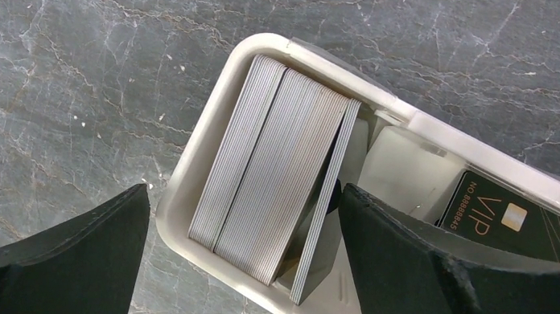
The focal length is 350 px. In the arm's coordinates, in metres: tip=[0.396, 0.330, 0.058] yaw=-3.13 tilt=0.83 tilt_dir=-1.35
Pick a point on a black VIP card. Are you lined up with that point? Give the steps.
Black VIP card: pixel (491, 216)
Spot straight below the gripper: (243, 190)
Offset right in the picture ≈ 0.111 m
Offset up in the picture ≈ -0.014 m
Picture right, in the arm's axes = (cos(yaw), sin(yaw)) = (cos(-3.13), sin(-3.13)) = (-1.000, -0.012)
Picture up, in the arm's axes = (-sin(yaw), cos(yaw)) = (0.012, -1.000)
Move = offset right × picture right + offset up × picture up = 0.111 × (-1.000, -0.012) + (-0.014) × (0.012, -1.000) = (-0.111, 0.013) m
Target = tip + move = (0.396, 0.330) + (-0.111, 0.013) = (0.285, 0.343) m
Length of the move = √((-0.111)² + 0.013²) = 0.112 m
Lined up (within 0.02 m)? 0.112 ≥ 0.02, so no
